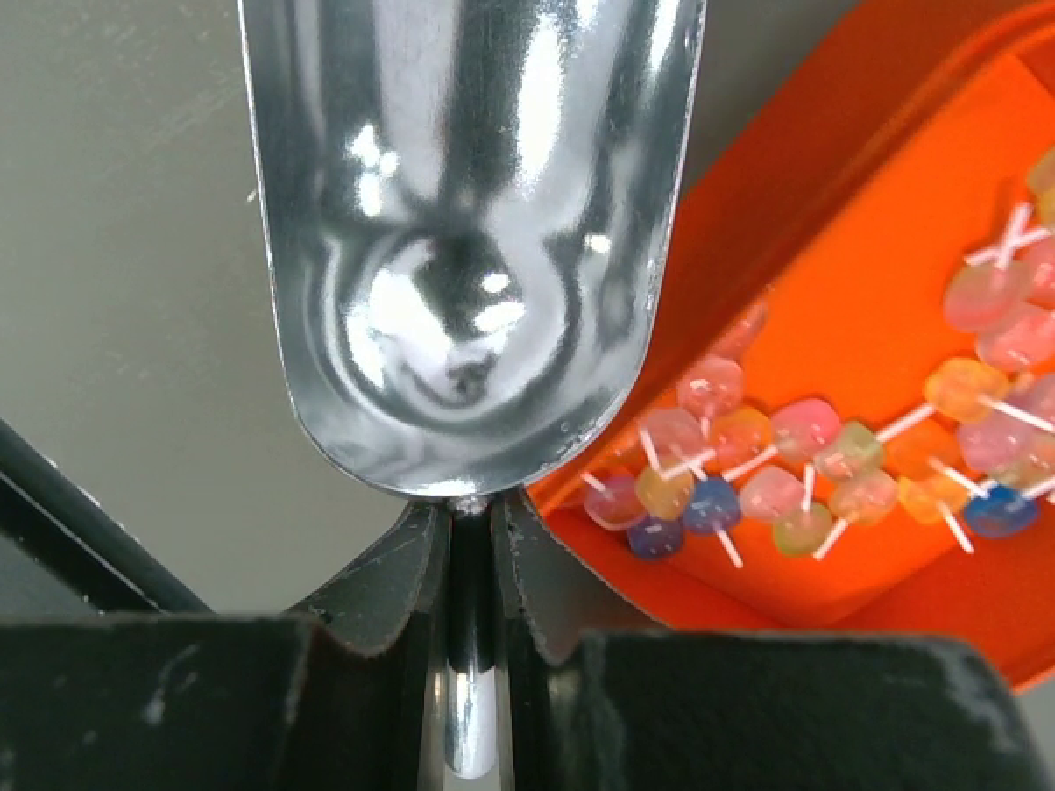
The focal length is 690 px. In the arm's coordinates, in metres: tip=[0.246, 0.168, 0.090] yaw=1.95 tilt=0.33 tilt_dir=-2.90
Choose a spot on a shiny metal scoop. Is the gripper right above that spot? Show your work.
Shiny metal scoop: at (468, 130)
Spot straight below the gripper: (469, 330)
Error right in the image ≈ -0.001 m
Error up in the image ≈ 0.075 m
Image right, in the arm's axes = (cos(yaw), sin(yaw)) = (cos(1.95), sin(1.95)) = (-0.370, 0.929)
Image up, in the arm's axes = (-sin(yaw), cos(yaw)) = (-0.929, -0.370)
Move = error right * image right + error up * image up = -0.001 * (-0.370, 0.929) + 0.075 * (-0.929, -0.370) = (-0.069, -0.029) m
Goal = tip + move = (0.246, 0.168) + (-0.069, -0.029) = (0.177, 0.139) m
Distance to move = sqrt((-0.069)^2 + (-0.029)^2) = 0.075 m
Lined up (within 0.02 m)? 0.075 >= 0.02, so no
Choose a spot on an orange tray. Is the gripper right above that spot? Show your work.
Orange tray: at (885, 162)
Spot straight below the gripper: (469, 330)
Error right in the image ≈ 0.080 m
Error up in the image ≈ 0.066 m
Image right, in the arm's axes = (cos(yaw), sin(yaw)) = (cos(1.95), sin(1.95)) = (-0.370, 0.929)
Image up, in the arm's axes = (-sin(yaw), cos(yaw)) = (-0.929, -0.370)
Move = error right * image right + error up * image up = 0.080 * (-0.370, 0.929) + 0.066 * (-0.929, -0.370) = (-0.091, 0.050) m
Goal = tip + move = (0.246, 0.168) + (-0.091, 0.050) = (0.155, 0.218) m
Distance to move = sqrt((-0.091)^2 + 0.050^2) = 0.104 m
Lined up (within 0.02 m)? 0.104 >= 0.02, so no
